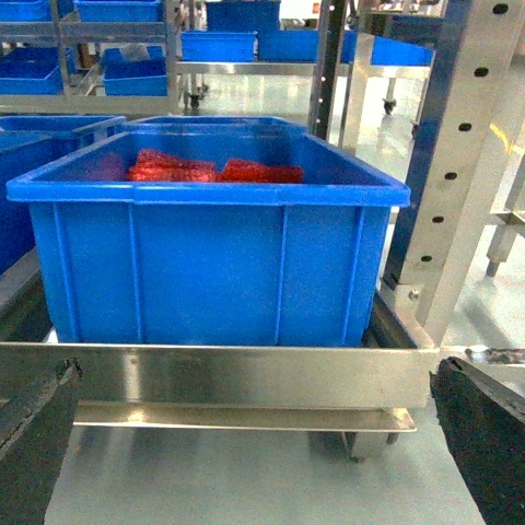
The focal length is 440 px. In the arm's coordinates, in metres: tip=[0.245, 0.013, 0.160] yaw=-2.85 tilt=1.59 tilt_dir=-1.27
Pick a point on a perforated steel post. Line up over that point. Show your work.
Perforated steel post: at (453, 163)
Going straight down, the gripper lands: below the image
Gap right in the image ≈ 0.227 m
Gap up in the image ≈ 0.371 m
Image right, in the arm's axes = (cos(yaw), sin(yaw)) = (cos(-2.85), sin(-2.85)) = (-0.958, -0.287)
Image up, in the arm's axes = (-sin(yaw), cos(yaw)) = (0.287, -0.958)
Move = gap right × image right + gap up × image up = 0.227 × (-0.958, -0.287) + 0.371 × (0.287, -0.958) = (-0.111, -0.421) m
Target = tip + move = (0.245, 0.013) + (-0.111, -0.421) = (0.134, -0.408) m
Distance to move = √((-0.111)² + (-0.421)²) = 0.435 m
Already lined up (within 0.02 m)? 0.435 ≥ 0.02, so no
